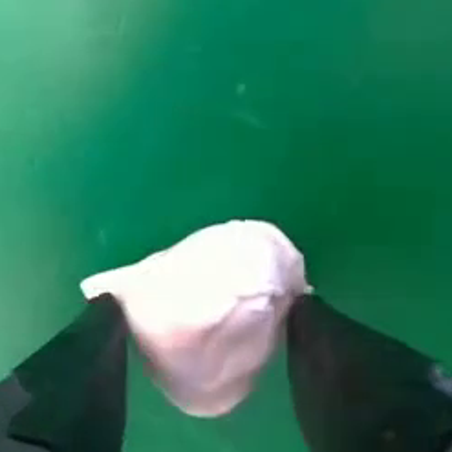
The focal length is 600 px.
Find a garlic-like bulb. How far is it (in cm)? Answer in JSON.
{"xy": [202, 313], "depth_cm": 10.0}
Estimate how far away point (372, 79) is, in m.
0.105
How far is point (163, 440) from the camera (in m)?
0.136
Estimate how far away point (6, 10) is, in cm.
10.4
